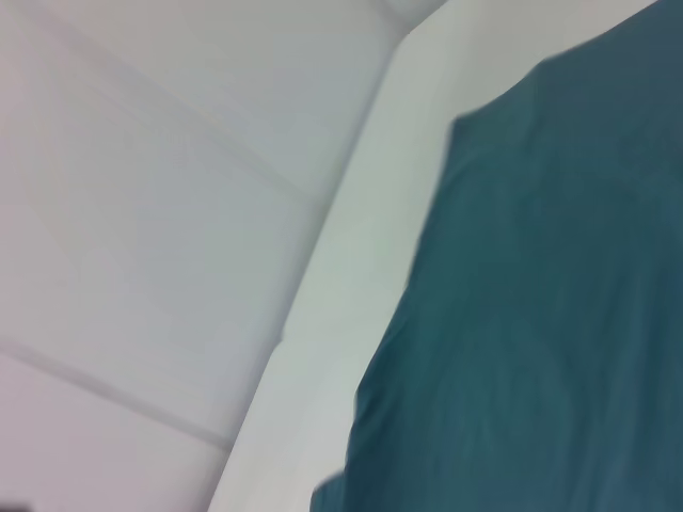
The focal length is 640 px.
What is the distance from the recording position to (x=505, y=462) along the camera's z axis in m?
0.463

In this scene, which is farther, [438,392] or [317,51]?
[317,51]

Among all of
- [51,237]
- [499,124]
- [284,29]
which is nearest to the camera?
[499,124]

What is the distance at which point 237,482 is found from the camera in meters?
0.812

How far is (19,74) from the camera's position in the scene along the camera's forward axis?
83.5 centimetres

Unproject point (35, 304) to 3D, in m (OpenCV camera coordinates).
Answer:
(-0.379, 0.056, 0.792)

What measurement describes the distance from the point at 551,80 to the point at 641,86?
0.447ft

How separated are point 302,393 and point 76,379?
0.279 metres

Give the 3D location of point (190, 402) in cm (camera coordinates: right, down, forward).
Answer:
(-21.0, 19.3, 86.7)

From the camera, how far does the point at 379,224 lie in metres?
0.844

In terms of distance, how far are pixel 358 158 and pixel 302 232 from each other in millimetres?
152

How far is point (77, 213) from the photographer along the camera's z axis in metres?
0.840

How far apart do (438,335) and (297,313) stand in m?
0.355

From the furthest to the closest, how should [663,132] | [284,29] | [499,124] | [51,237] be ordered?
[284,29] > [51,237] > [499,124] > [663,132]

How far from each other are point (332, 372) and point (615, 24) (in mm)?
467

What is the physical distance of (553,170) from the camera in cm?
59.1

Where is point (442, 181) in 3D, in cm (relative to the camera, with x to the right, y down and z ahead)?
(11.0, -9.0, 75.6)

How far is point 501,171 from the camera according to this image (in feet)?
2.175

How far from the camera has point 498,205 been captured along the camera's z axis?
2.081ft

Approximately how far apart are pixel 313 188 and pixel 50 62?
405mm

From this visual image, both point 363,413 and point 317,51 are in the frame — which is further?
point 317,51

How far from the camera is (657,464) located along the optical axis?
36.7 centimetres
